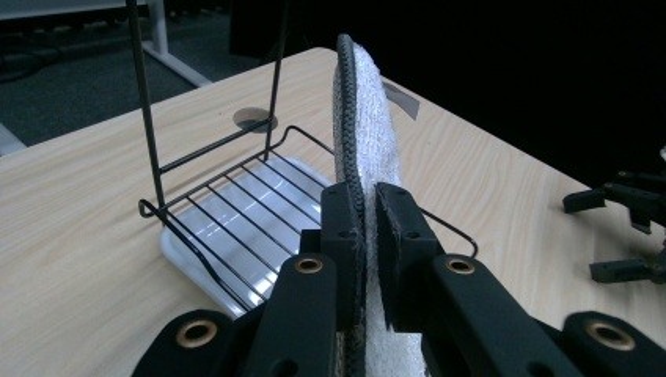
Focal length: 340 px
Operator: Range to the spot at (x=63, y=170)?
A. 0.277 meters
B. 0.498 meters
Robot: A
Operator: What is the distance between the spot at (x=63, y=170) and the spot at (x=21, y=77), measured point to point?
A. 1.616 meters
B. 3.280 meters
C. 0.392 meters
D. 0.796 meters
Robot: A
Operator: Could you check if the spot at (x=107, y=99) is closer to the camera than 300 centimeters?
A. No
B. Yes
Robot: B
